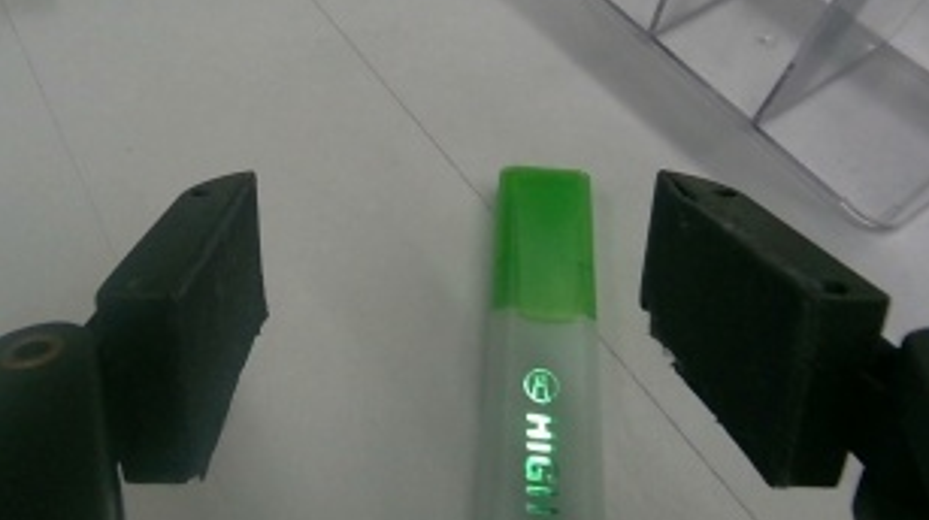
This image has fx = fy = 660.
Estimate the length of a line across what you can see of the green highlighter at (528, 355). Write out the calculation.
Actual size ≈ 2.4 cm
Endpoints: (488, 355), (597, 355)
Size in the image = 597 - 488 = 109 px
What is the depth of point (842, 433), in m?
0.07
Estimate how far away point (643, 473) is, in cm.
14.2
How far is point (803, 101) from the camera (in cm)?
19.1
